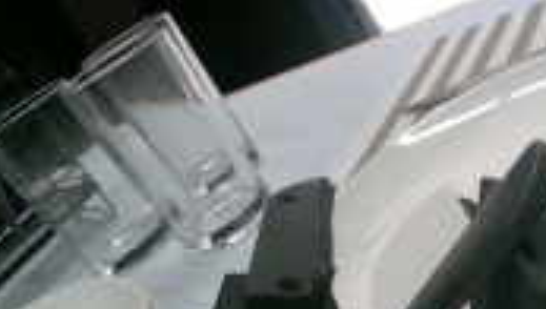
Question: is pixel <67, 266> nearer to camera compared to pixel <361, 200>
A: Yes B: No
Answer: B: No

Question: Estimate how far from the lens pixel <282, 301> is.
A: 4.9 cm B: 7.7 cm
Answer: B: 7.7 cm

Question: Is pixel <468, 74> nearer to the camera than pixel <36, 225>, or the other way round?
A: pixel <468, 74> B: pixel <36, 225>
Answer: A: pixel <468, 74>

Question: Estimate the distance between the camera and pixel <153, 159>.
A: 19.0 cm B: 34.8 cm
Answer: B: 34.8 cm

Question: From the camera, how far is pixel <23, 115>?
A: 38.0 cm B: 77.2 cm
Answer: A: 38.0 cm

Question: Measure how far pixel <67, 266> and pixel <468, 74> are from each other.
A: 43.3 cm B: 30.1 cm
Answer: B: 30.1 cm

Question: If you stretched a string from pixel <282, 301> straight to pixel <361, 200>, how long would it be?
A: 21.6 cm B: 13.4 cm C: 34.9 cm
Answer: A: 21.6 cm

Question: Any idea how far pixel <36, 225> is from pixel <23, 115>?
A: 7.1 cm B: 15.4 cm
Answer: B: 15.4 cm

